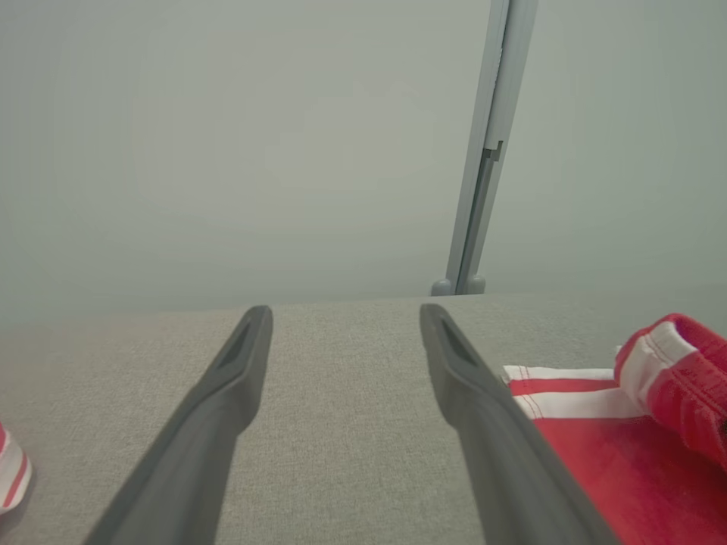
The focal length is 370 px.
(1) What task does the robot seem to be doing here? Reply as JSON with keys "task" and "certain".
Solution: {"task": "handling cloth items, possibly folding", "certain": false}
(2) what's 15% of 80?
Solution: 15% of 80 is 12.
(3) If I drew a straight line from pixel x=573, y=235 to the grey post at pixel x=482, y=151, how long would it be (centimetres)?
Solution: Estimated: 28.0 centimeters.
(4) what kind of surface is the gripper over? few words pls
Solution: flat grey-beige tabletop, fabric-like texture
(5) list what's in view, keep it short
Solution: two gripper fingers, red and white cloth, metal post, pale wall, part of a red and white item at left edge
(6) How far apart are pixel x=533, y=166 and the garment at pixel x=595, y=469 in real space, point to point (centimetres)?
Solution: Estimated: 59.0 centimeters.
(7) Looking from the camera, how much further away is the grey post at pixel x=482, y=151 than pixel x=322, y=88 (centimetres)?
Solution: Roughly 10.6 centimeters farther from the camera.
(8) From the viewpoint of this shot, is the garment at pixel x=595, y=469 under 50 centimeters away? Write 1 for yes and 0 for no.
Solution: 1
